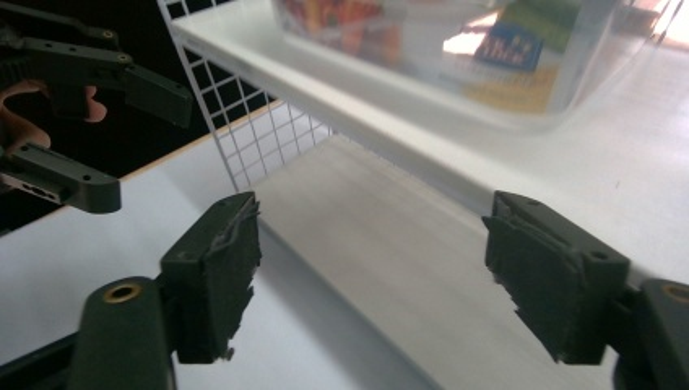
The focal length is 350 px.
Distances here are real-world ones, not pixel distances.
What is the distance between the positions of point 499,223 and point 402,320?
212 mm

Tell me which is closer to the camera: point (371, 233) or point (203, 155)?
point (371, 233)

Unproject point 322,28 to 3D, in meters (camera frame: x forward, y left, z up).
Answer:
(0.186, 0.011, 0.089)

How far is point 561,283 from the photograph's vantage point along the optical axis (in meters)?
0.07

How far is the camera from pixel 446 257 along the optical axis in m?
0.32

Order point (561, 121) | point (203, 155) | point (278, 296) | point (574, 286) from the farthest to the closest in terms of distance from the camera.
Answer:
point (203, 155) > point (278, 296) > point (561, 121) > point (574, 286)

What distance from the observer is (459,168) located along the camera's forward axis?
0.13m

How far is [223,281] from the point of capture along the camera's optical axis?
0.07m

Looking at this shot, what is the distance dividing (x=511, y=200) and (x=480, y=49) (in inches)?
2.71

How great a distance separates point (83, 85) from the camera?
0.669 ft

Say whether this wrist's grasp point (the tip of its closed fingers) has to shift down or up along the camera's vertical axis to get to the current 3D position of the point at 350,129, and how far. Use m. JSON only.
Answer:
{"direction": "up", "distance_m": 0.039}

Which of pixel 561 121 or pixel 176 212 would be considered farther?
pixel 176 212

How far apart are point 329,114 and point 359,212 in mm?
205

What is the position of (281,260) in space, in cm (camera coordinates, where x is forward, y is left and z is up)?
(35.0, 6.1, -6.4)

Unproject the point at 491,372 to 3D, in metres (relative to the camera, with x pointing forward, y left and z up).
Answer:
(0.247, -0.105, -0.125)

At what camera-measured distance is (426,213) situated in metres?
0.35

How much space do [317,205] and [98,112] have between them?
0.21 meters

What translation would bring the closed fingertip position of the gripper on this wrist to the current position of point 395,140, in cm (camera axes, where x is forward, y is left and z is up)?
(2.9, -1.2, 3.0)

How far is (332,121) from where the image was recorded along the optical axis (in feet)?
0.55

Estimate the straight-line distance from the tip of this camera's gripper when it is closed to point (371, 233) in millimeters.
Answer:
234

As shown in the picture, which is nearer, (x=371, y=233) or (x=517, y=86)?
(x=517, y=86)

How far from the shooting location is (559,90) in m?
0.12

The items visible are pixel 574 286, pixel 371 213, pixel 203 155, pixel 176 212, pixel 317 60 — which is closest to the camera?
pixel 574 286

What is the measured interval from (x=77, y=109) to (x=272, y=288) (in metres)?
0.21

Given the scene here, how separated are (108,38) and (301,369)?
0.27 metres

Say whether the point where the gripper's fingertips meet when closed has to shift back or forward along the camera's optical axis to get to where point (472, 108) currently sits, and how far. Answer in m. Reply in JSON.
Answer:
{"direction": "forward", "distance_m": 0.034}

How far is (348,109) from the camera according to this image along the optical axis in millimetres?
159
